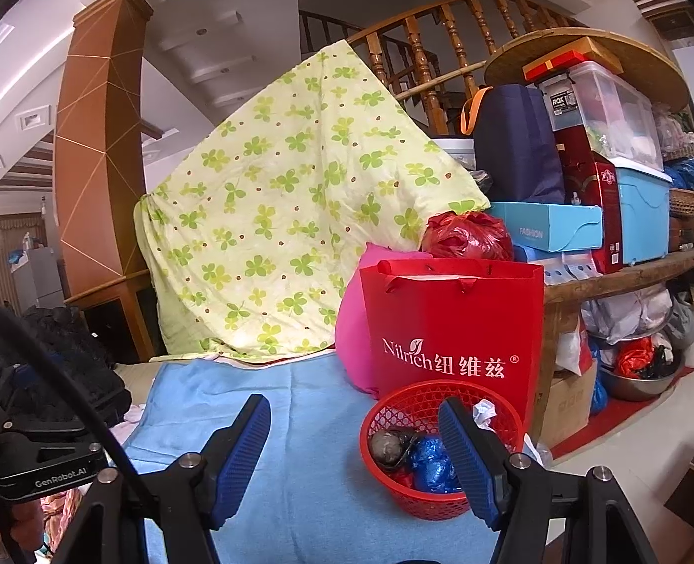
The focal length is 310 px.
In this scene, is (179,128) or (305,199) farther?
(179,128)

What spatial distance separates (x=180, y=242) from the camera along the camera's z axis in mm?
1231

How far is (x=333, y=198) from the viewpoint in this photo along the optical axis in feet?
3.512

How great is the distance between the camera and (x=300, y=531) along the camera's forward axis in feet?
1.185

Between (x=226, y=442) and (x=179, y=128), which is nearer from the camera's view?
(x=226, y=442)

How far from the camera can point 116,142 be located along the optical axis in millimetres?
1037

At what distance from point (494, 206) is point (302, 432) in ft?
2.521

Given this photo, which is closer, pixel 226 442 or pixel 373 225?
pixel 226 442

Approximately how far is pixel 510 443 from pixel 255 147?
1.392 m

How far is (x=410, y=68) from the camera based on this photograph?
8.198 feet

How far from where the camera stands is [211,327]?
1162mm

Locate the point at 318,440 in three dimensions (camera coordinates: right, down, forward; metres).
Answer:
(-0.062, 0.332, 0.584)

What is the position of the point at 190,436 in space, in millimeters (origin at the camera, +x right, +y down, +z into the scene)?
(-415, 391, 653)

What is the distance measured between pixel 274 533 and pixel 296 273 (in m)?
1.036

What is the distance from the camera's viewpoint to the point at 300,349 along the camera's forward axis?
44.86 inches

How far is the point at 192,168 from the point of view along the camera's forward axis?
124.1 centimetres

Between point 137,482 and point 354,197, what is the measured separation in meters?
1.013
